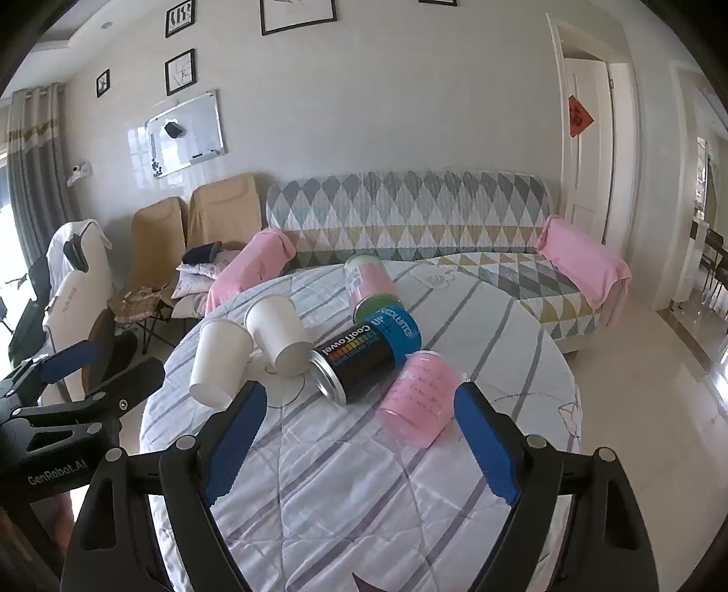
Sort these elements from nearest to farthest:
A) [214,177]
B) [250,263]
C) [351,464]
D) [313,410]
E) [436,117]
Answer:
1. [351,464]
2. [313,410]
3. [250,263]
4. [436,117]
5. [214,177]

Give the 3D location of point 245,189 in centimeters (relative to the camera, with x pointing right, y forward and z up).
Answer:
(-63.3, 137.3, 68.3)

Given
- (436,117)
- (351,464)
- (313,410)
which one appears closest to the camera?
(351,464)

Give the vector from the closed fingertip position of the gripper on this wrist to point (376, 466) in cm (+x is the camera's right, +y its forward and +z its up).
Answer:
(1.4, 8.5, -9.5)

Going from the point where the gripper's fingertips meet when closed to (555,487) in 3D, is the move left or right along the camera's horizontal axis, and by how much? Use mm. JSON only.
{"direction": "right", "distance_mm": 52}

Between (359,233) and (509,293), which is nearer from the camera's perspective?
(509,293)

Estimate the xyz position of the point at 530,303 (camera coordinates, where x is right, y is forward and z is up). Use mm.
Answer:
(687, 973, 32)

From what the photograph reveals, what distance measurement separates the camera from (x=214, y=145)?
1.274 m

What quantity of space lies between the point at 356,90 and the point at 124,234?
6.355ft

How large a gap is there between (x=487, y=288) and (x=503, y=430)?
40.0 cm

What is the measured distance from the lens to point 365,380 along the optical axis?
26.5 centimetres

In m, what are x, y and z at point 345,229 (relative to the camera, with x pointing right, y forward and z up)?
(-0.066, 1.349, 0.409)

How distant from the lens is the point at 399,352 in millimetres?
284

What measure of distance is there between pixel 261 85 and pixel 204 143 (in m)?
0.478

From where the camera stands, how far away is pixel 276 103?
1.171 meters

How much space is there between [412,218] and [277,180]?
0.780m

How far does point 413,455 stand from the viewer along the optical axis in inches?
8.65

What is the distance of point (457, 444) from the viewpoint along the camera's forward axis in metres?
0.220

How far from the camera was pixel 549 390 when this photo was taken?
0.250 meters

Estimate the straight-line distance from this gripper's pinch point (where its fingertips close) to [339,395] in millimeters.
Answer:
135

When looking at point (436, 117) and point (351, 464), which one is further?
point (436, 117)

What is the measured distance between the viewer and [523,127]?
3.869 ft

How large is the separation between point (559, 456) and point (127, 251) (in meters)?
2.526

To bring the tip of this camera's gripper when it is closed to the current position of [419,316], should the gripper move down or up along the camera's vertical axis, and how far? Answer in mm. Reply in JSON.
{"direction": "up", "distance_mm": 30}

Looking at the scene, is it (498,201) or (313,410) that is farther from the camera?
(498,201)

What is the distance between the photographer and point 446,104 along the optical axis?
3.799 feet

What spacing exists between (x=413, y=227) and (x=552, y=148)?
3.690ft
